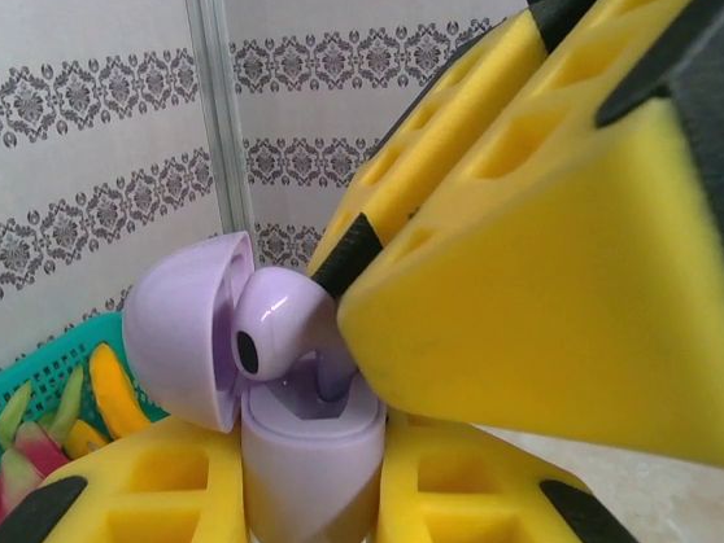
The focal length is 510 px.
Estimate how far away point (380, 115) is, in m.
0.651
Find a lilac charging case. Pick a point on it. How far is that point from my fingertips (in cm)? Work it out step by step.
Where the fingertips would meet: pixel (312, 424), depth ≈ 9.4 cm
Lilac charging case: pixel (179, 306), depth ≈ 6.5 cm
Forward = object depth − fingertip depth = 6.5 − 9.4 = -2.9 cm
Right of the fingertips ≈ -1.7 cm
Down from the fingertips ≈ -2.6 cm
Total distance = √(forward² + right² + down²) = √((-2.9)² + (-1.7)² + (-2.6)²) = 4.2 cm
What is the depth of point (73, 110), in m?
0.541
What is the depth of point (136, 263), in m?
0.644
